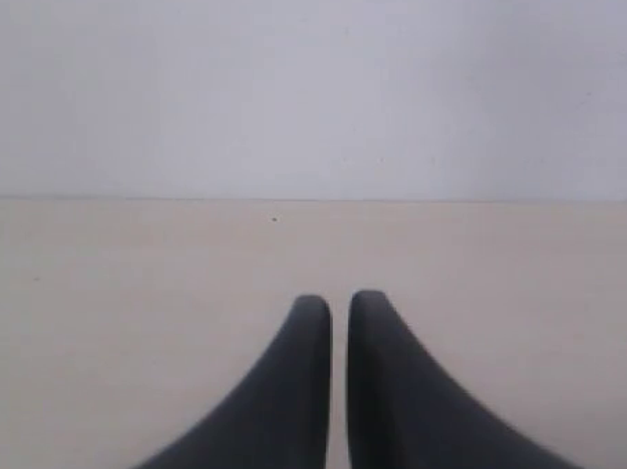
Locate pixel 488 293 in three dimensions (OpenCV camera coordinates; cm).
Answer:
(14.1, 4.7, 55.0)

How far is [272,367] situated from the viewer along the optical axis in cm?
8.9

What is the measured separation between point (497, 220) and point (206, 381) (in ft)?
1.16

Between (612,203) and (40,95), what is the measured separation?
0.59 meters

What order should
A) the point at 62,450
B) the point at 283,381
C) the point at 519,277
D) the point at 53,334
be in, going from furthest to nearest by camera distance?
the point at 519,277
the point at 53,334
the point at 62,450
the point at 283,381

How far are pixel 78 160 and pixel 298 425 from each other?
66.6cm

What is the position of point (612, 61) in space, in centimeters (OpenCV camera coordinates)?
(28.9, -16.8, 64.3)

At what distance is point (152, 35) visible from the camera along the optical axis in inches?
24.82

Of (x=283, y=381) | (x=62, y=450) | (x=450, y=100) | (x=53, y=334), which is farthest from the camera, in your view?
(x=450, y=100)

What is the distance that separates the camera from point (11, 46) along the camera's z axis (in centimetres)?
63.6

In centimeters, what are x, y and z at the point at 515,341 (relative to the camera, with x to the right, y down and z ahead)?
(14.6, 7.7, 49.1)

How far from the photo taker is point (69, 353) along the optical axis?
0.47 m

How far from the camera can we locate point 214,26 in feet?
2.06

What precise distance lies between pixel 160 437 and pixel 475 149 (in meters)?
0.43

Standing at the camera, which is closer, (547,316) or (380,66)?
(547,316)

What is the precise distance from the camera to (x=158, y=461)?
0.07m

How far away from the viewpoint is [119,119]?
670mm

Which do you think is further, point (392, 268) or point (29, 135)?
point (29, 135)

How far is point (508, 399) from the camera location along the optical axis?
43.6cm

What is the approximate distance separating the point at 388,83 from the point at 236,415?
0.60m

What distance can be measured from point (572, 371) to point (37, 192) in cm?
53.5

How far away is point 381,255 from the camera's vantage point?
602mm

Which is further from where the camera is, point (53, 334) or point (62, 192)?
point (62, 192)
